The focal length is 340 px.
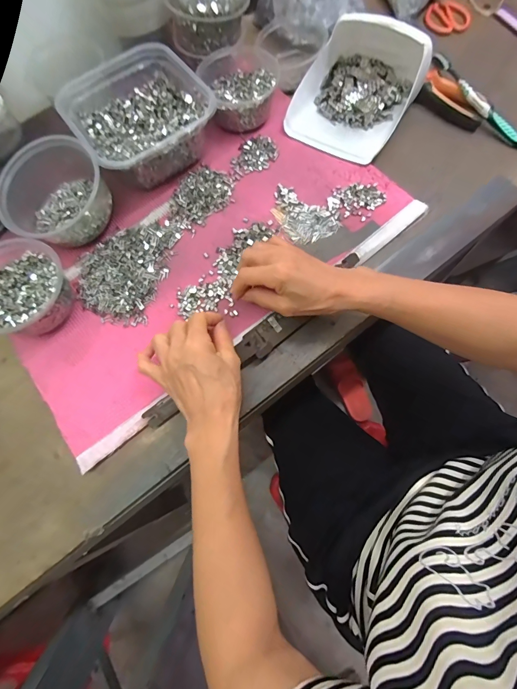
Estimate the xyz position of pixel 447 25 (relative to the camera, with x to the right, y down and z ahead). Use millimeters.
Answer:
(317, -536, 563)

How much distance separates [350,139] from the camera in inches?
19.08

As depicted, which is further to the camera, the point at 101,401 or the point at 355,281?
the point at 101,401

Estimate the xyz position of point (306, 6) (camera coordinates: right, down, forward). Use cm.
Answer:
(7.6, -53.3, 52.8)

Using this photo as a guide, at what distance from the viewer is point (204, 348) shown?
1.050 feet

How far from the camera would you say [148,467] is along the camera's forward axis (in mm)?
374

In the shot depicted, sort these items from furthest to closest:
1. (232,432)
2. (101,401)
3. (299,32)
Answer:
(299,32) → (101,401) → (232,432)

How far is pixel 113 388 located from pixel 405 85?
59.1cm

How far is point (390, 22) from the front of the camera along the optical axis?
0.431 metres

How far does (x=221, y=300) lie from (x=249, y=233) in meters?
0.100

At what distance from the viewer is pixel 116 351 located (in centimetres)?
40.4

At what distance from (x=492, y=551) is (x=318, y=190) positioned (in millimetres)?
431

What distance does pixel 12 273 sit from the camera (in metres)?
0.407

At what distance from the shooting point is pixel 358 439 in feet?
1.907

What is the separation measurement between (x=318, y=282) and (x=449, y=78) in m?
0.421

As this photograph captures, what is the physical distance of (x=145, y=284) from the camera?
425mm

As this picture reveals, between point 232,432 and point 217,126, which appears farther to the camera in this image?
point 217,126

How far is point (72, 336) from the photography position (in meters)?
0.411

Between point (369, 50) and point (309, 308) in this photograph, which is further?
point (369, 50)

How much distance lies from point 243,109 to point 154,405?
41.1 cm

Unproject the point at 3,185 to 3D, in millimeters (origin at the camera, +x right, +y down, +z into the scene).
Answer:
(-302, -189, 397)

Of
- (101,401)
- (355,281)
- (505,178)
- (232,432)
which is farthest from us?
(505,178)

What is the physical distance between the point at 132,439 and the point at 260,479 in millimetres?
726
